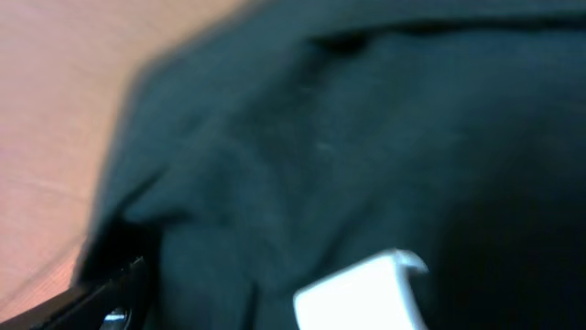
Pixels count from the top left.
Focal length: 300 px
camera-to-point [53, 214] distance: 33.5 cm
point [15, 68] farther than point [71, 297] by: 16.0 cm
est. distance point [132, 66] to point [74, 87]: 5.1 cm
point [112, 288] range from camera: 7.5 cm
point [132, 66] z distance from camera: 25.9 cm
point [53, 214] / point [112, 288] distance: 34.4 cm
distance camera to point [116, 118]: 28.8 cm
camera-to-point [74, 87] distance: 25.2 cm
